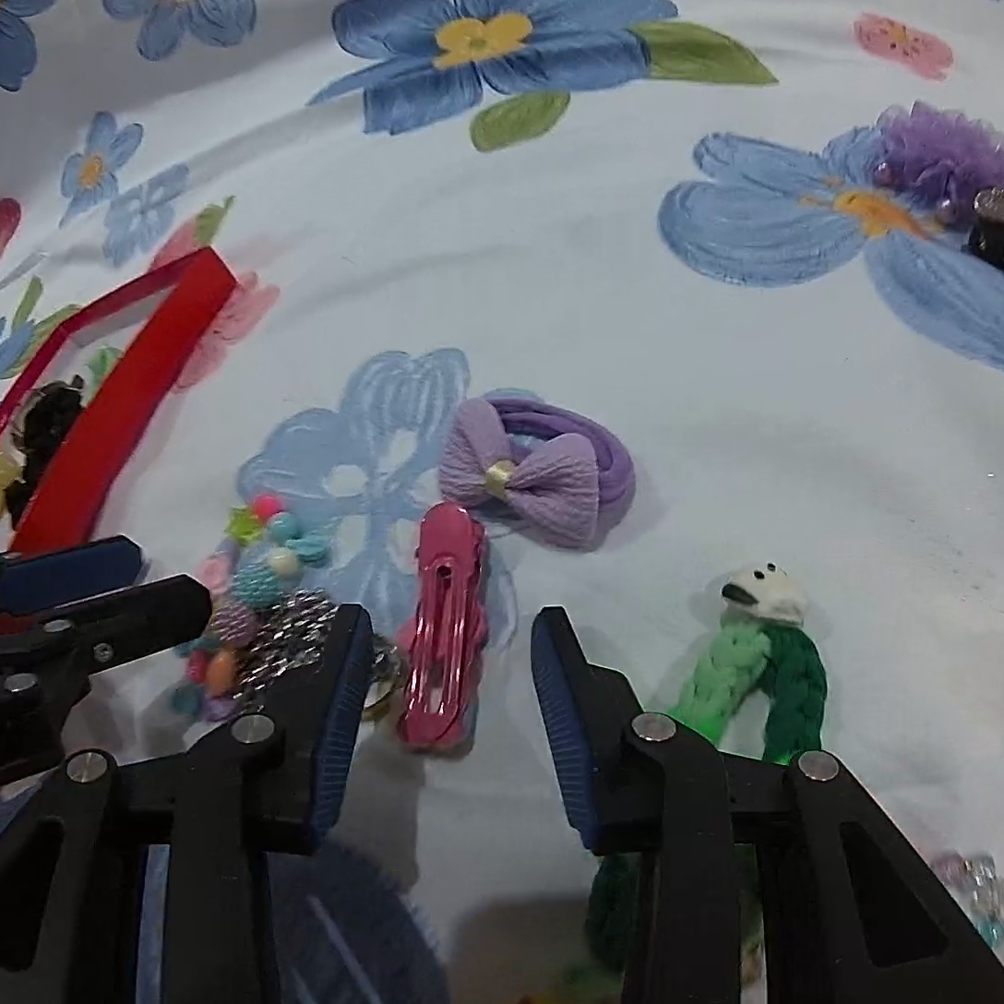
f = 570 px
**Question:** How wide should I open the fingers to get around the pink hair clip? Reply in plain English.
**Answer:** 1.8 centimeters or so.

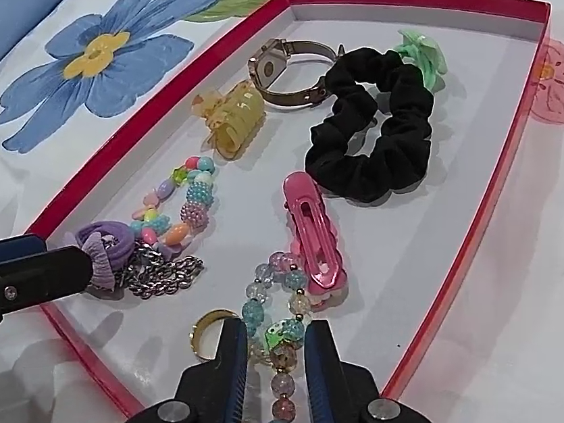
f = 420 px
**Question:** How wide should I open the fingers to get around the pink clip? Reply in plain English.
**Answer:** 2.0 centimeters or so.

